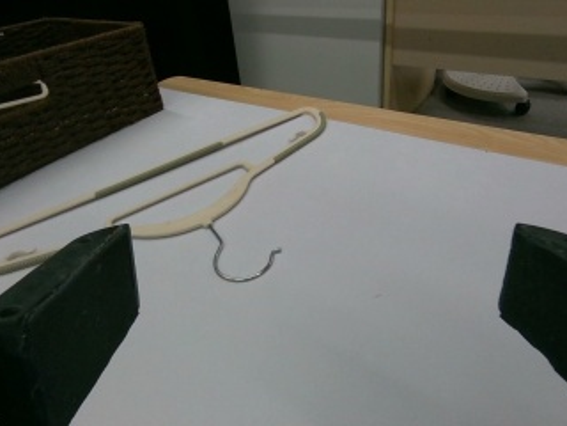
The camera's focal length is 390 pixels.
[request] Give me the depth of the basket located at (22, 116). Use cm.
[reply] Measured from the camera, the basket located at (22, 116) is 42.1cm away.
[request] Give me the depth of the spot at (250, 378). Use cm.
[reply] Measured from the camera, the spot at (250, 378) is 22.0cm away.
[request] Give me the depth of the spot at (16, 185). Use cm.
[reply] Measured from the camera, the spot at (16, 185) is 43.2cm away.
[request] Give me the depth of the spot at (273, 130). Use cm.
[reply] Measured from the camera, the spot at (273, 130) is 46.7cm away.
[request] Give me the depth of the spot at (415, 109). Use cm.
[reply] Measured from the camera, the spot at (415, 109) is 181.8cm away.
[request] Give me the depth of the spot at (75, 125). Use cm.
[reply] Measured from the camera, the spot at (75, 125) is 47.1cm away.
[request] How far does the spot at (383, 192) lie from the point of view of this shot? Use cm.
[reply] The distance between the lens and the spot at (383, 192) is 34.5cm.
